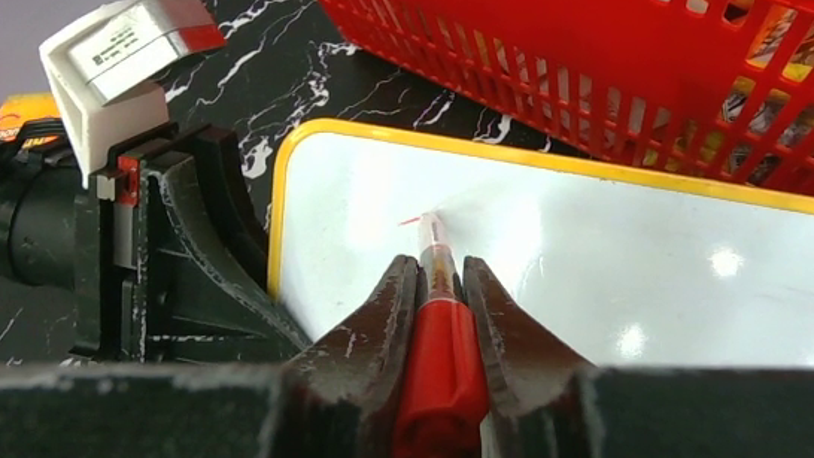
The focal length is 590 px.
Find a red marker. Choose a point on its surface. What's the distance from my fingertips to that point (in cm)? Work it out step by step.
Where the fingertips would meet: pixel (443, 275), depth ≈ 14.9 cm
Red marker: pixel (442, 409), depth ≈ 7.6 cm
Ahead = object depth - fingertip depth = 7.6 - 14.9 = -7.3 cm
Right of the fingertips ≈ 0.1 cm
Down from the fingertips ≈ 0.8 cm
Distance = sqrt(ahead^2 + right^2 + down^2) = sqrt((-7.3)^2 + 0.1^2 + 0.8^2) = 7.3 cm
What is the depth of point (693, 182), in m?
0.21
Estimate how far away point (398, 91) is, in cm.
49.7
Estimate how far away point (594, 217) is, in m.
0.23
